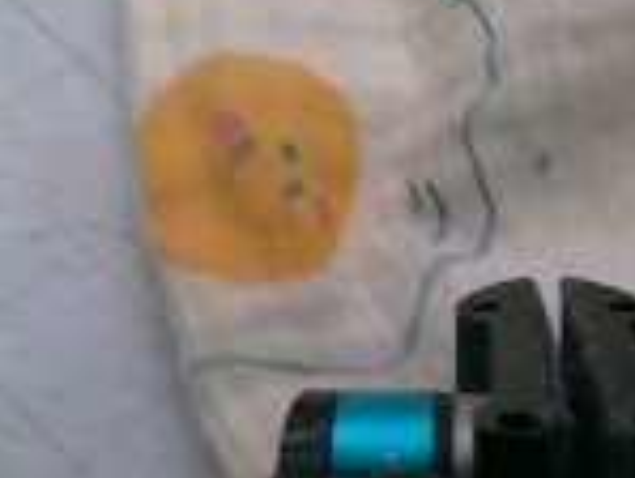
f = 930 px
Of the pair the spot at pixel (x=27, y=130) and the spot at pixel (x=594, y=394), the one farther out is the spot at pixel (x=27, y=130).
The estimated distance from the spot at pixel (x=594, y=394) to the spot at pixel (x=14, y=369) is eight centimetres.
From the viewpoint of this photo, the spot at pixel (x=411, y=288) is thirteen centimetres away.
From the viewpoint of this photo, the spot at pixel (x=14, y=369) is twelve centimetres away.
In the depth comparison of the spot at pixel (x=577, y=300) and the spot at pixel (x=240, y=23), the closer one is the spot at pixel (x=577, y=300).
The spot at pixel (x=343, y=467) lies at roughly eight centimetres from the camera.
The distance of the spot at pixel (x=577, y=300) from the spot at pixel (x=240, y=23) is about eight centimetres.
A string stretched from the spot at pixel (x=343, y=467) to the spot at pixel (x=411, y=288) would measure five centimetres.
